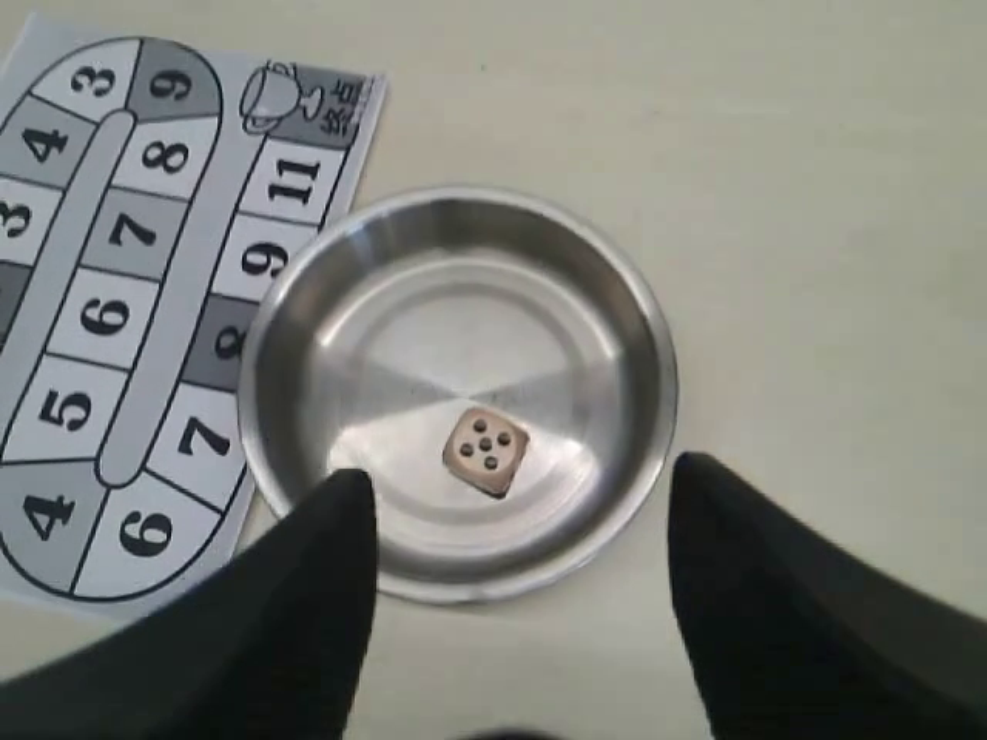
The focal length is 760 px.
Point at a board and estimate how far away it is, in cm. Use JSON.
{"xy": [170, 170], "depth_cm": 39.8}
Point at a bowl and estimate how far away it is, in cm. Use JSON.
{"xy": [443, 307], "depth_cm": 36.5}
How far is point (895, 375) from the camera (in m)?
0.351
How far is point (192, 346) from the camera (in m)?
0.366
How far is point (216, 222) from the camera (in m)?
0.388
